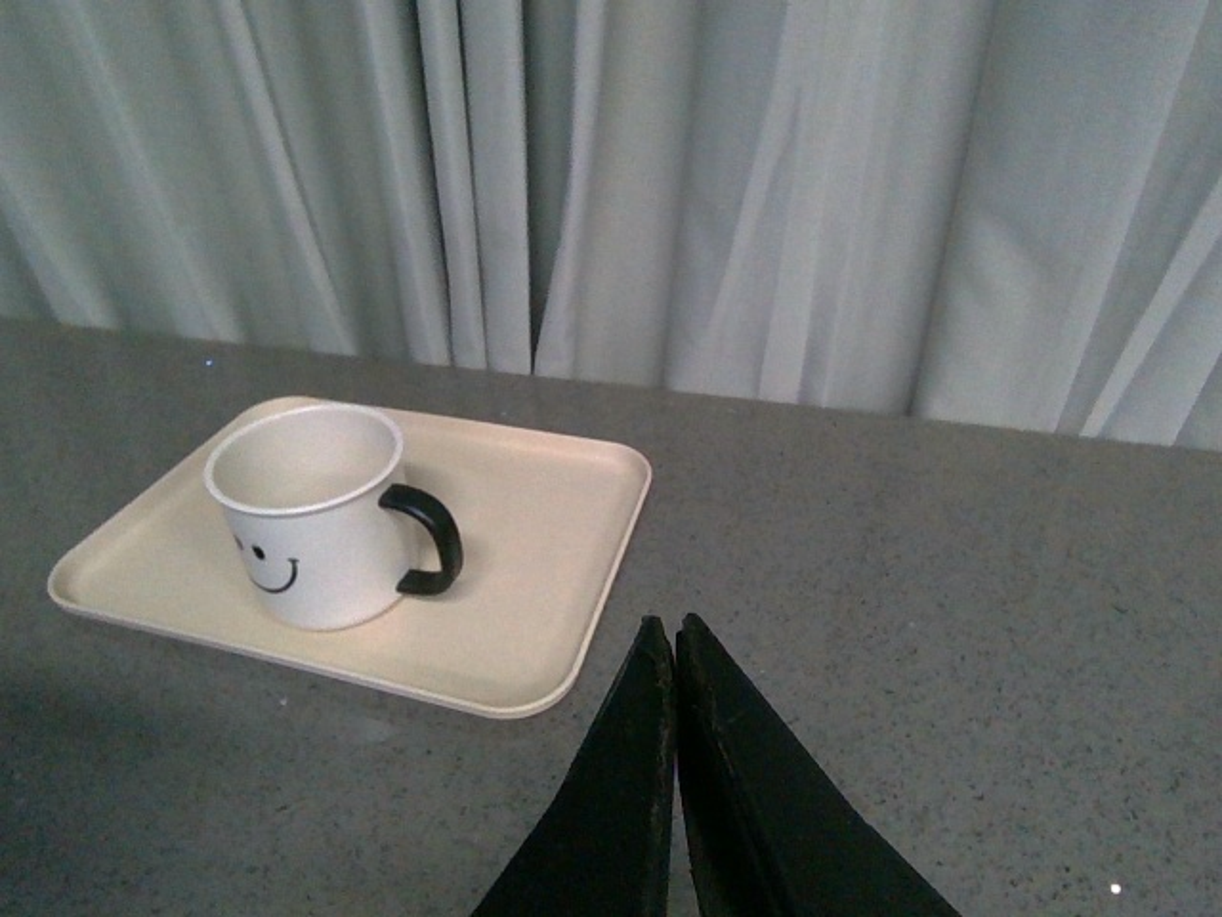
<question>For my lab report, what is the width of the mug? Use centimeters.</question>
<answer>Width-wise, the mug comes in at 8.4 centimeters.</answer>
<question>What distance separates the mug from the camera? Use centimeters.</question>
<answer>From where the picture was taken, the mug is about 42.1 centimeters away.</answer>
